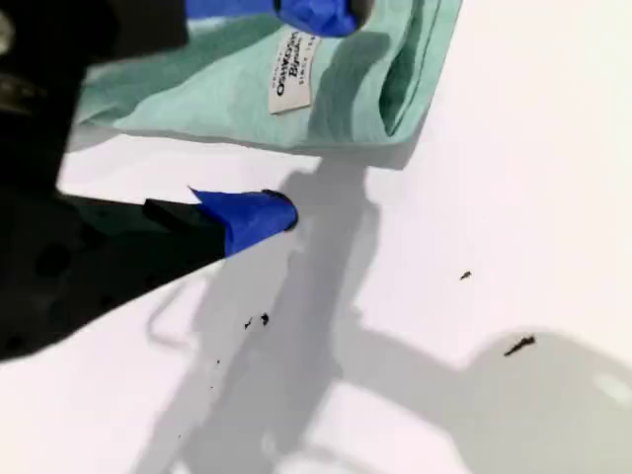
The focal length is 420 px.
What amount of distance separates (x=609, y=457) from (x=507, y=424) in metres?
0.02

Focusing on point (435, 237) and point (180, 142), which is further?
point (180, 142)

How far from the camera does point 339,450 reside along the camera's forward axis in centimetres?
12.8

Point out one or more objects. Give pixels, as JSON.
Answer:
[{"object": "white printed label", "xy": [288, 80]}]

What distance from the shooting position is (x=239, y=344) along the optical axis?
0.15 m

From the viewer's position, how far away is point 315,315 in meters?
0.14

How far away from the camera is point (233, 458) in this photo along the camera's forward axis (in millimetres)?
146

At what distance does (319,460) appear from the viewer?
0.428 ft

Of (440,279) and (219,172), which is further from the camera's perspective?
(219,172)

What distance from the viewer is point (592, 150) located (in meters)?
0.11

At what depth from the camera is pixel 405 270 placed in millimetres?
125

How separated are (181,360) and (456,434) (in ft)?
0.34

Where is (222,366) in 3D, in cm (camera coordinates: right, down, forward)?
(-4.1, 5.5, 15.3)

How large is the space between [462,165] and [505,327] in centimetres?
5.0

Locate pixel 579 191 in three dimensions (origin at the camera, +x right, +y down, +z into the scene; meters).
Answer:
(0.059, -0.010, 0.107)

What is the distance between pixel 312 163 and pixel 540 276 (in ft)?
0.27

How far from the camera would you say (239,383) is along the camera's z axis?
0.488 ft
